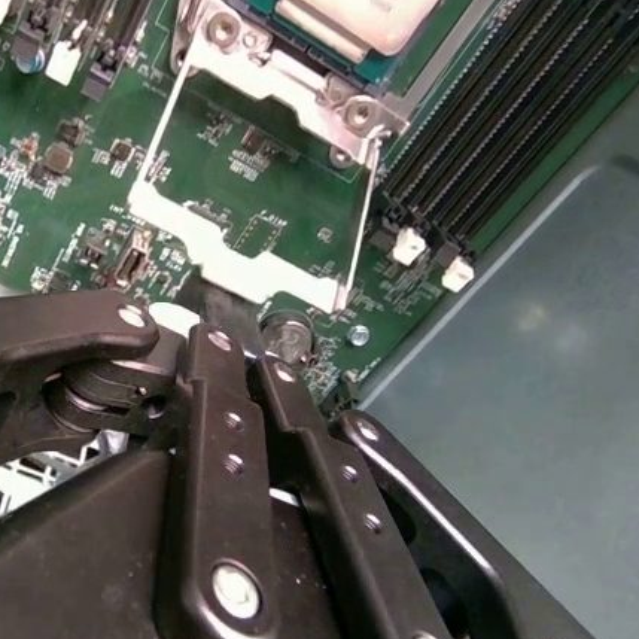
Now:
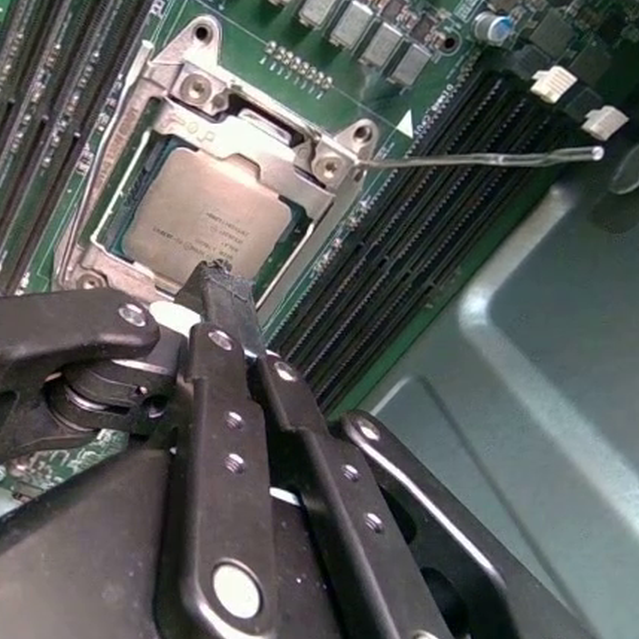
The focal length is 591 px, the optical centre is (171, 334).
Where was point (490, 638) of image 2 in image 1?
on the gripper
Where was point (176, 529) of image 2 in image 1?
on the gripper
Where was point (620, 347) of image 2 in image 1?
out of view
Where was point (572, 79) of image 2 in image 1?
out of view
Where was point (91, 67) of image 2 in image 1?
out of view
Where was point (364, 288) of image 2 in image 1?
[551, 45]
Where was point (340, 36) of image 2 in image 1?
out of view
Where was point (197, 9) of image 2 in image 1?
out of view
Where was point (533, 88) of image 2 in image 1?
out of view
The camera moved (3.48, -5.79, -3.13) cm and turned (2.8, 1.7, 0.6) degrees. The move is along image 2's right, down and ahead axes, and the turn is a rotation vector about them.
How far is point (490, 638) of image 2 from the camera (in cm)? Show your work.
Match in image 1: it moves with the camera, so can't triangulate
Depth ~ 8.7 cm
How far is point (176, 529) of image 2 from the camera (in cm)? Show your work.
Match in image 1: it moves with the camera, so can't triangulate
Depth ~ 7.1 cm
